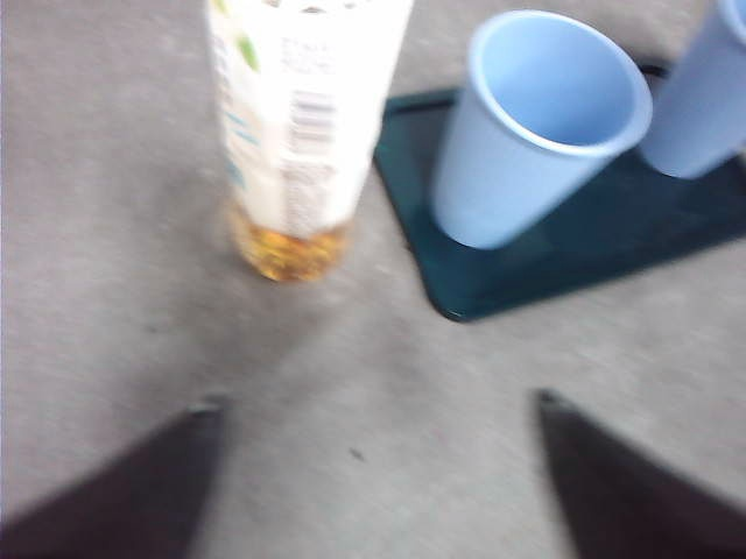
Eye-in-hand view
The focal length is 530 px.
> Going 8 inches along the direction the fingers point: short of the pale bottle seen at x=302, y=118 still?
No
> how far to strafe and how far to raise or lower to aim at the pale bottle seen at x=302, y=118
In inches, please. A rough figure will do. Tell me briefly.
Jog 1 inch to the left and 2 inches up.
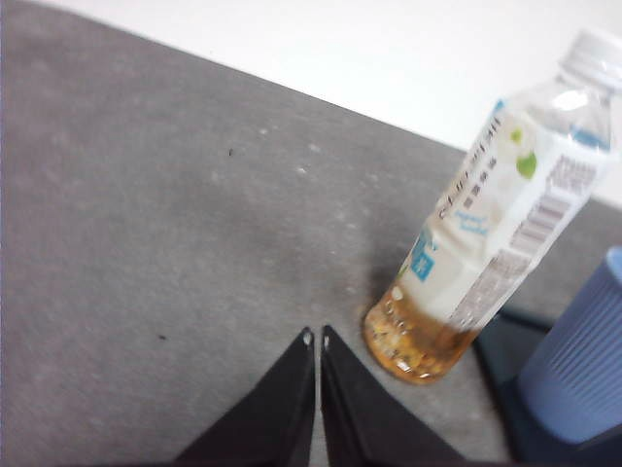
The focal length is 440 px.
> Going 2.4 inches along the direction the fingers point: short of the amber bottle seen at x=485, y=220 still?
Yes
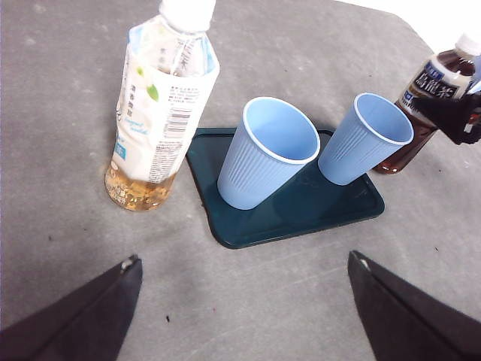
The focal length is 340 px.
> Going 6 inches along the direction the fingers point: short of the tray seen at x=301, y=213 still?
Yes
